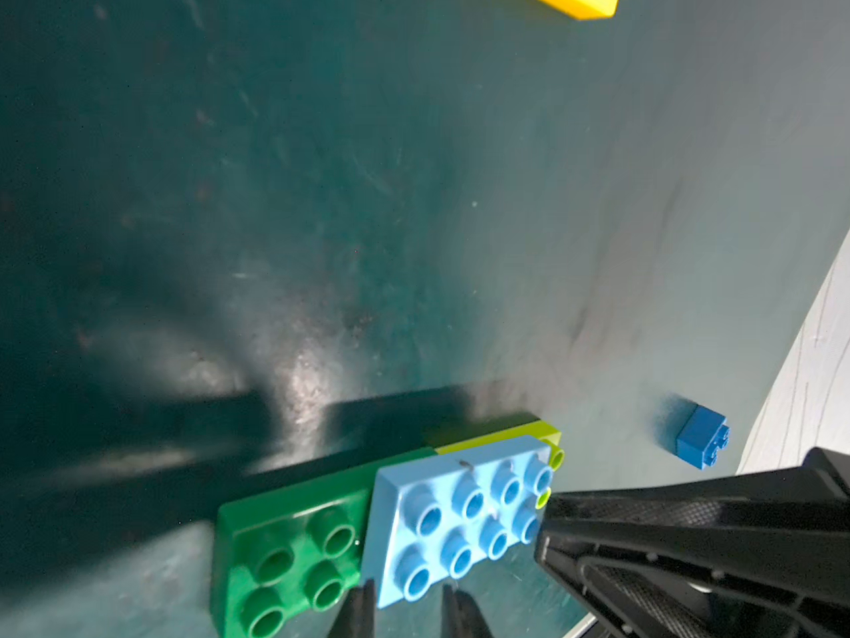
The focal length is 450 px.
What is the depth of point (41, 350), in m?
0.066
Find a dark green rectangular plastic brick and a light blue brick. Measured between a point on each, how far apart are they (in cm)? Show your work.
Dark green rectangular plastic brick: at (288, 535), depth: about 10.1 cm
Light blue brick: at (451, 505), depth: about 12.1 cm
Gap in the image plane: about 3.9 cm
Depth gap = 12.1 - 10.1 = 2.0 cm
Total distance = sqrt(gap in the image plane^2 + depth gap^2) = sqrt(3.9^2 + 2.0^2) = 4.4 cm
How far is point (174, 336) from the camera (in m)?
0.077
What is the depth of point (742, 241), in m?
0.251
